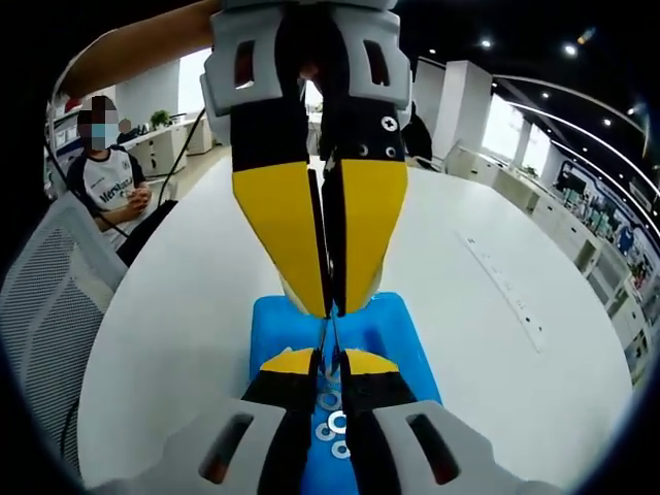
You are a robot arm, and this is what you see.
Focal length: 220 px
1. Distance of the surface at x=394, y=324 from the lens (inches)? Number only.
7.0
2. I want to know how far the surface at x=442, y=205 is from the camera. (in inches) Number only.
19.4
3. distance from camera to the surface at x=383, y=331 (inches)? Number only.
7.6
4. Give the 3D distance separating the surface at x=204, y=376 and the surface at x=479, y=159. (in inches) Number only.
138.2
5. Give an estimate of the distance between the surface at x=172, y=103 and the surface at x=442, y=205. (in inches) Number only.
207.9
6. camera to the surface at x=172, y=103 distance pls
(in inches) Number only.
111.9
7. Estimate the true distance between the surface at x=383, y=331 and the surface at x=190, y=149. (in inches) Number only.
174.7
